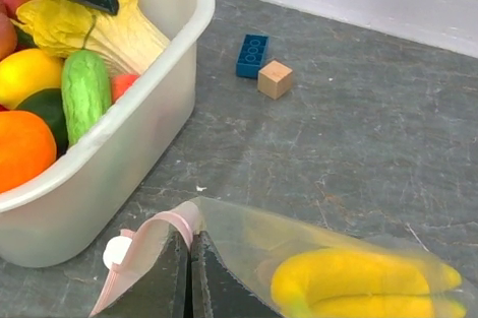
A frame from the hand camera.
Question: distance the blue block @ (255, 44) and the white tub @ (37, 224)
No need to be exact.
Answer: 0.37m

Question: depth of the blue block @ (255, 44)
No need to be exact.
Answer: 0.57m

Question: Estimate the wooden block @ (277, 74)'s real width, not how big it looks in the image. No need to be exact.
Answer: 0.04m

